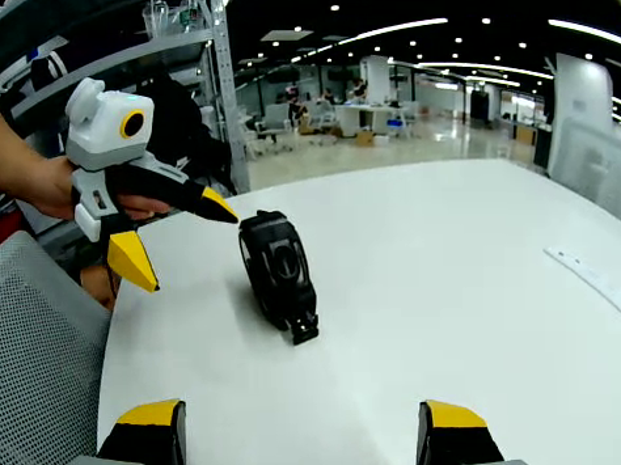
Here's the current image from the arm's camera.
### How far into the scene is the surface at x=362, y=262, counting from the camera? Roughly is fine.
Maybe 32 cm.

### So how far away from us is the surface at x=304, y=358 in this picture? Roughly is fine.
Roughly 20 cm.

### The surface at x=181, y=220 or the surface at x=422, y=102, farther from camera?
I think the surface at x=422, y=102.

### Range to the surface at x=328, y=42? Roughly is fine.
Around 506 cm.

### Quick one: depth of the surface at x=384, y=60? Roughly is fine.
It's 479 cm away.

### What distance is the surface at x=296, y=245 from the camera at? Roughly is fine.
Somewhere near 23 cm.

